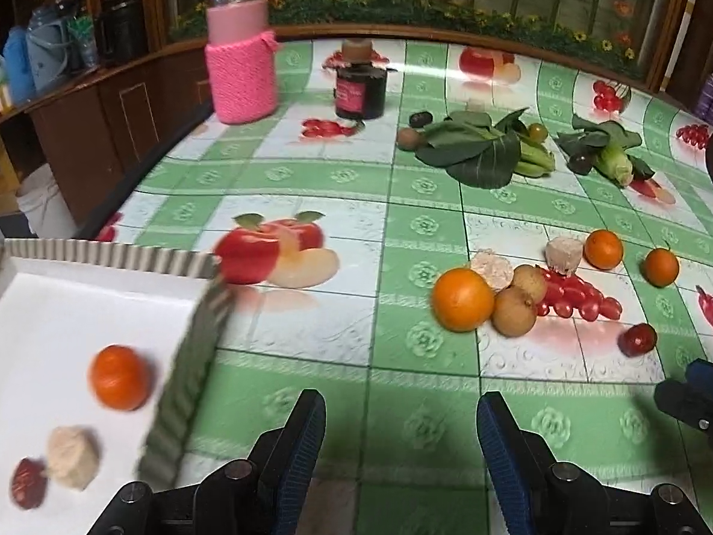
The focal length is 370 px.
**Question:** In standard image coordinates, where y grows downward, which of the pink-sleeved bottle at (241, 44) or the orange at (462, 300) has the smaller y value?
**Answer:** the pink-sleeved bottle

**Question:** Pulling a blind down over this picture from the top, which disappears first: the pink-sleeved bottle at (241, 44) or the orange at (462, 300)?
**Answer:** the pink-sleeved bottle

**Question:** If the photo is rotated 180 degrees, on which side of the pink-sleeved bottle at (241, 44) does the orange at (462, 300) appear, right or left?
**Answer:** left

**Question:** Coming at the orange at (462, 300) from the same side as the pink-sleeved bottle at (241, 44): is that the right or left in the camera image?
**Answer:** left

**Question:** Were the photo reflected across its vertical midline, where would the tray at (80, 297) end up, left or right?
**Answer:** right

